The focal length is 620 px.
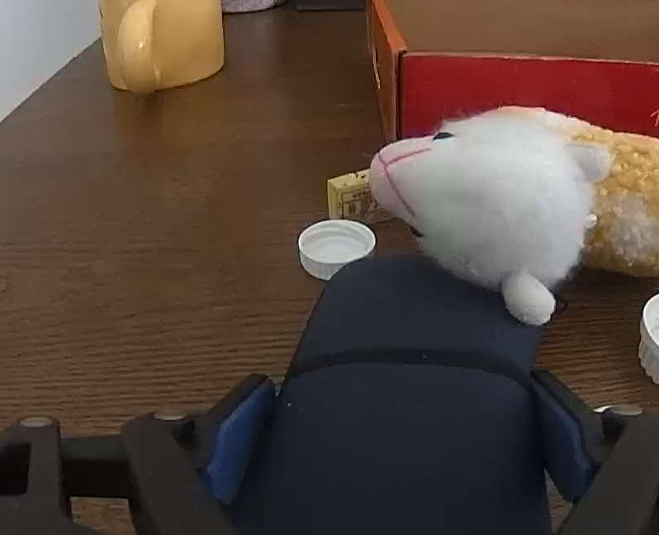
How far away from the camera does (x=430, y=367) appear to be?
129 mm

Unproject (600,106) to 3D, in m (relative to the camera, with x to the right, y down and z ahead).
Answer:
(0.118, -0.070, 0.245)

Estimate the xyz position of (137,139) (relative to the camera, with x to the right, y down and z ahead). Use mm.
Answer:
(-120, -78, 365)

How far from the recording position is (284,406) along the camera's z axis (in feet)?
0.42

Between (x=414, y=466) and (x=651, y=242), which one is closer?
(x=414, y=466)

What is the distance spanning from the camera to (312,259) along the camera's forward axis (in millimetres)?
235

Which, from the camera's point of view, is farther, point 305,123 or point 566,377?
point 305,123

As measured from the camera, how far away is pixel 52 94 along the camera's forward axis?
45.2 cm

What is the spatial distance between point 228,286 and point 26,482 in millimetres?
158

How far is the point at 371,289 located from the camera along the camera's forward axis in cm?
15.5

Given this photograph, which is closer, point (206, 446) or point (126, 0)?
point (206, 446)

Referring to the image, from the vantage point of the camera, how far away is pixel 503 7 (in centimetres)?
43.1

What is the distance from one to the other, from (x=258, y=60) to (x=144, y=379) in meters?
0.35

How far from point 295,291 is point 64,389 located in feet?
0.31

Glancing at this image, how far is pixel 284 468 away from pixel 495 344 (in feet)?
0.18

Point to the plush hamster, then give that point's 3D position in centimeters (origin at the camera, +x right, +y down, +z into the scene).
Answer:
(537, 201), at (5.3, -1.7, 15.0)

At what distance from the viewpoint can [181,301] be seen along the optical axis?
23.4 centimetres

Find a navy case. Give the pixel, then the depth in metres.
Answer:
[405,366], 0.129 metres

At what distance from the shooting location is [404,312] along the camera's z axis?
14.6cm
